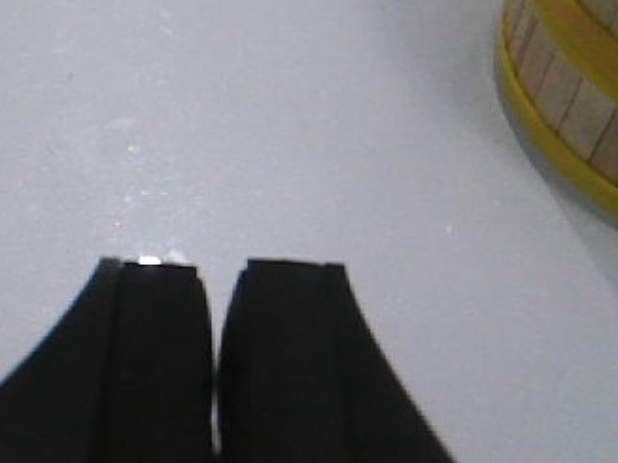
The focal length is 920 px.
the surface at (61, 148) observed depth = 395 millimeters
farther one between the surface at (307, 314) and the surface at (76, 48) = the surface at (76, 48)
range to the surface at (316, 25) = 453 millimeters
the surface at (339, 191) camera distance = 396 millimeters
point-to-point distance the surface at (339, 191)–the surface at (307, 314) = 292 millimeters
the surface at (110, 34) z-depth = 437 millimeters
the surface at (248, 4) → the surface at (61, 148) length = 127 millimeters
